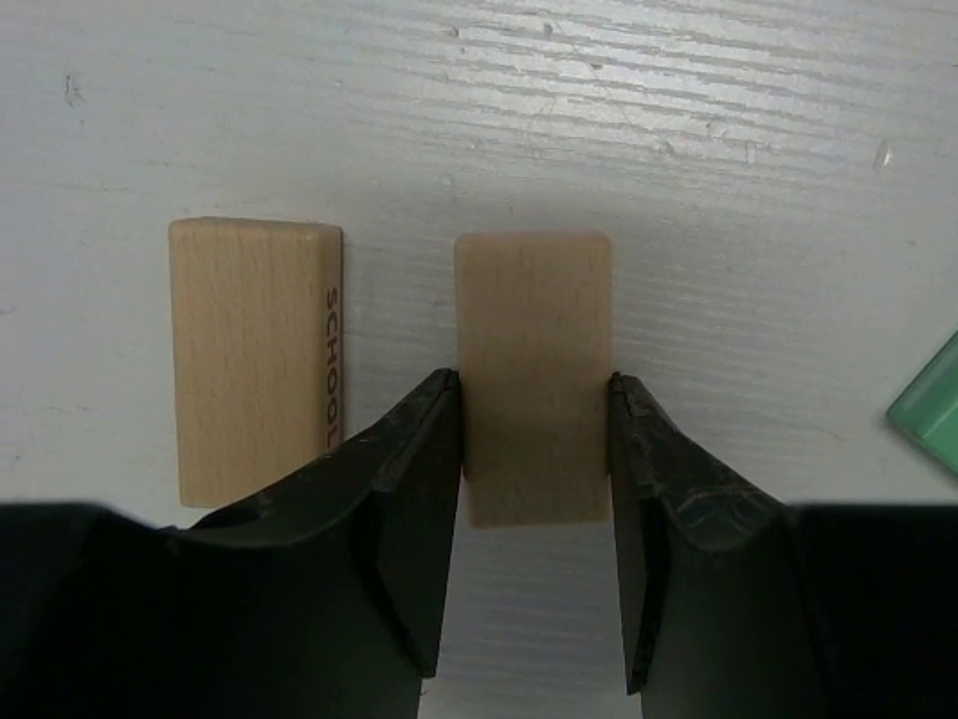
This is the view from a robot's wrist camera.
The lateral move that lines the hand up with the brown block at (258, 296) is 5.4 cm left.
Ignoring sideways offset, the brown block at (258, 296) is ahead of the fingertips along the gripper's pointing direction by 0.6 cm.
